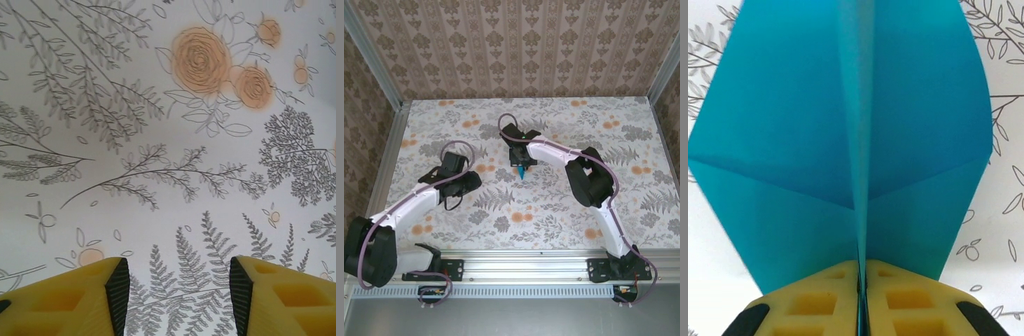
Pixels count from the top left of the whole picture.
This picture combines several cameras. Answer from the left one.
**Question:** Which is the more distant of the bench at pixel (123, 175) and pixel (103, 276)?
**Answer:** bench at pixel (123, 175)

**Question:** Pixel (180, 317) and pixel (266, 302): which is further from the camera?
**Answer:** pixel (180, 317)

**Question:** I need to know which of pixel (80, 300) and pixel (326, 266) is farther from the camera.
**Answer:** pixel (326, 266)

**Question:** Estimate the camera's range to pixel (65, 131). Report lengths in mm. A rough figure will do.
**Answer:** 140

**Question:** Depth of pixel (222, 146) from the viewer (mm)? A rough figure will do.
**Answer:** 173

